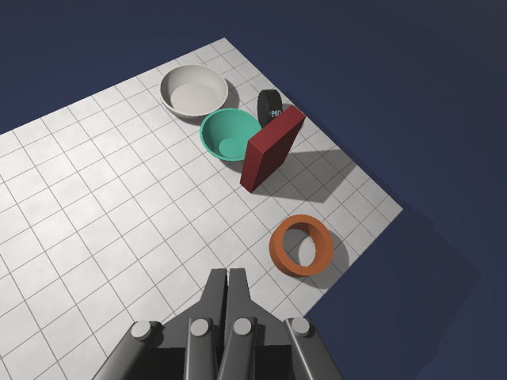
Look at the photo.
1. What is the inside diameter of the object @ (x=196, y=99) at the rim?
138 mm
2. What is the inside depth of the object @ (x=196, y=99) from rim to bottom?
37 mm
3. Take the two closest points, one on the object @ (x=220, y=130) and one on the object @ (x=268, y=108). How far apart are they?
15 mm
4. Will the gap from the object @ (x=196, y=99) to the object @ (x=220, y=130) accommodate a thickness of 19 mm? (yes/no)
No
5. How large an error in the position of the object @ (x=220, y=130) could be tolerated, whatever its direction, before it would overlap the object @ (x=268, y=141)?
10 mm
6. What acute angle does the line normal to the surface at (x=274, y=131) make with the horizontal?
90 deg
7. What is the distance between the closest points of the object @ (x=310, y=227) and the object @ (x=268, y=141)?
86 mm
